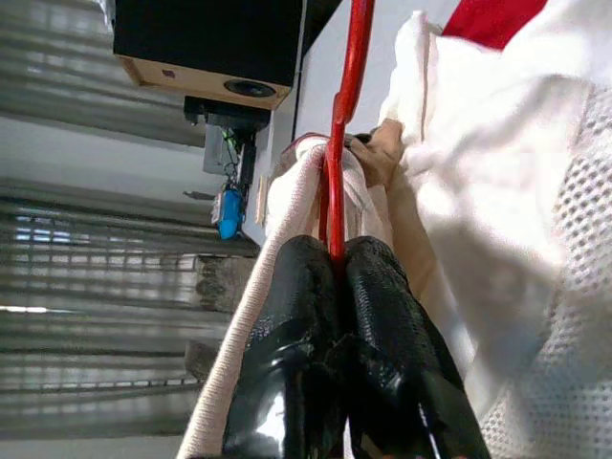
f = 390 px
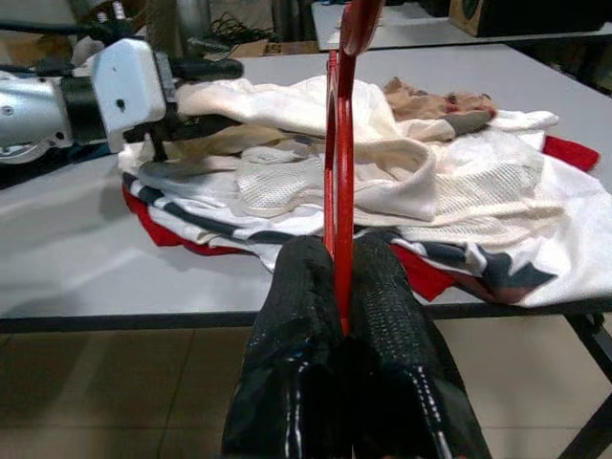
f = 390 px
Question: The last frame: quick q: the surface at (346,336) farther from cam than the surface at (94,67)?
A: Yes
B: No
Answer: B

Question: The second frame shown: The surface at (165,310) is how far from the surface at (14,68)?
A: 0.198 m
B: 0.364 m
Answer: A

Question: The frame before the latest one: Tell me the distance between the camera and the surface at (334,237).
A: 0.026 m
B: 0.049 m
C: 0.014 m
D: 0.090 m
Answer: D

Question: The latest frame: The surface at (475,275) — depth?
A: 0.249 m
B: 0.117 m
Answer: A

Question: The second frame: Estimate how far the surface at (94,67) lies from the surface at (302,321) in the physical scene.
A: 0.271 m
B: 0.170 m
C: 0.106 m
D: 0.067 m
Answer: A

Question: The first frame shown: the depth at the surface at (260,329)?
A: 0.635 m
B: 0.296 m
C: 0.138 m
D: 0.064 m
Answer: D

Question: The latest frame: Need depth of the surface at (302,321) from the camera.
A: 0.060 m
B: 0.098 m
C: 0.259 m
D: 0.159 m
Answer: A

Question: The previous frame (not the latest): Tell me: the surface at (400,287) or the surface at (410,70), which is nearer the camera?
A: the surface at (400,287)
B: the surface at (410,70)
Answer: A

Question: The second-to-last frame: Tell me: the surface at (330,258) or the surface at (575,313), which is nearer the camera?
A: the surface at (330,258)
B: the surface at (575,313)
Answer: A

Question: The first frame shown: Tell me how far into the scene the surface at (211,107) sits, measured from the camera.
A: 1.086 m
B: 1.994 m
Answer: A

